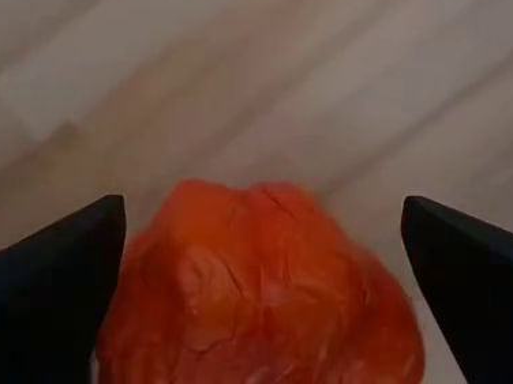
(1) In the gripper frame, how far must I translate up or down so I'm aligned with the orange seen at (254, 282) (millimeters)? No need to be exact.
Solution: Down: 2 mm
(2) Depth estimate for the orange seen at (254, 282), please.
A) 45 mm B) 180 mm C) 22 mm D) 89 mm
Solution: D) 89 mm
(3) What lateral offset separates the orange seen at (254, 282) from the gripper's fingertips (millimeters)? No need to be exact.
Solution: Left: 5 mm
